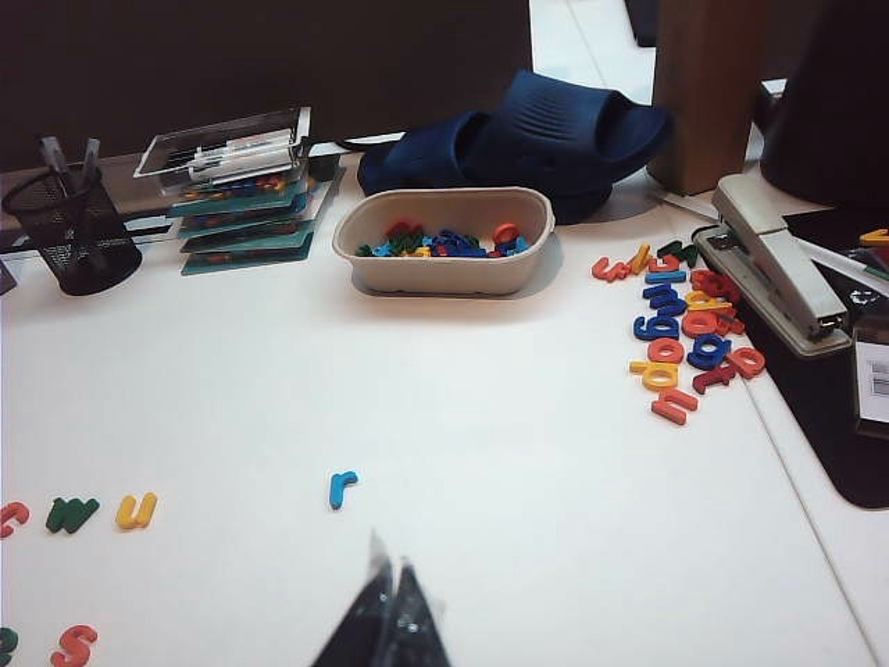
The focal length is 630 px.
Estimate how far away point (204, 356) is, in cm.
53.3
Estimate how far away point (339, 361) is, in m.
0.504
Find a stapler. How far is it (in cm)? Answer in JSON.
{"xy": [752, 246], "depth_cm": 47.1}
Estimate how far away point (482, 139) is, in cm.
58.0
